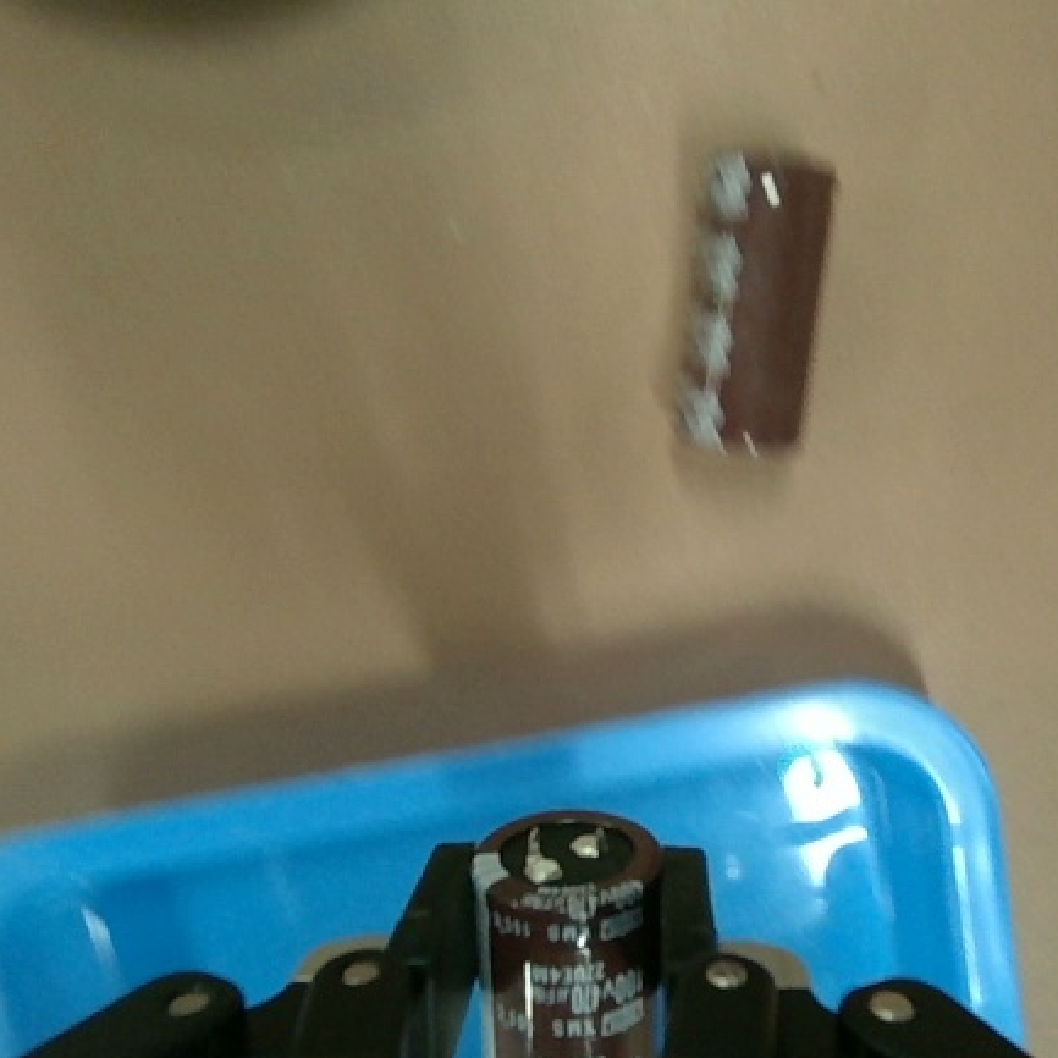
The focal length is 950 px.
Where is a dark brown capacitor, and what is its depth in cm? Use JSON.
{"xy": [768, 201], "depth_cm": 19.5}
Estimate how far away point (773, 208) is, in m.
0.195
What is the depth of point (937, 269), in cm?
22.6
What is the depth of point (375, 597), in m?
0.242
